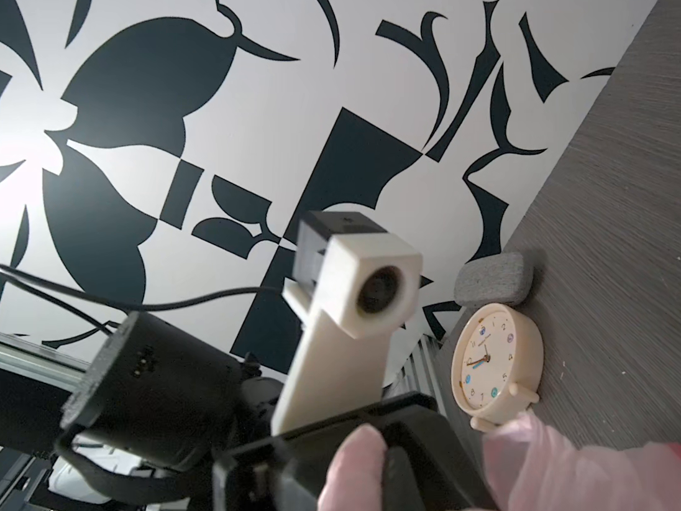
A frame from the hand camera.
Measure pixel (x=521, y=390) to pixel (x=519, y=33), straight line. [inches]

17.1

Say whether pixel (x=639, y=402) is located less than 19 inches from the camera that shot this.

Yep.

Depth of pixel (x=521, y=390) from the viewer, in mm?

414

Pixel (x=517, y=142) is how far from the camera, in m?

0.590

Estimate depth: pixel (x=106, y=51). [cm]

54.9

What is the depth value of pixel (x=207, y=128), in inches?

23.0

